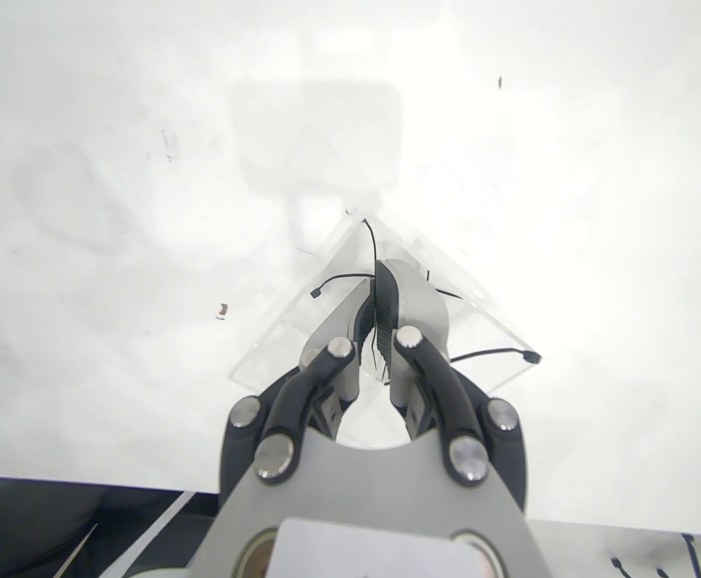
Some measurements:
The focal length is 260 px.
How far away from the viewer does the point at [460, 419] sit? No need to be exact. Use a full sentence.
=> Seen from the camera, the point at [460, 419] lies at a depth of 6 centimetres.
How far away from the viewer does the point at [205, 361] sit? No need to be exact. Use a full sentence.
=> Seen from the camera, the point at [205, 361] lies at a depth of 17 centimetres.
How far away from the viewer does the point at [628, 451] sit? No need to be exact. Use a full sentence.
=> Seen from the camera, the point at [628, 451] lies at a depth of 19 centimetres.
How far away from the viewer does the point at [83, 221] sit? No need to be exact. Use a full sentence.
=> Seen from the camera, the point at [83, 221] lies at a depth of 13 centimetres.
How far away from the viewer does the point at [390, 423] sit? No need to be exact. Use a full sentence.
=> Seen from the camera, the point at [390, 423] lies at a depth of 19 centimetres.
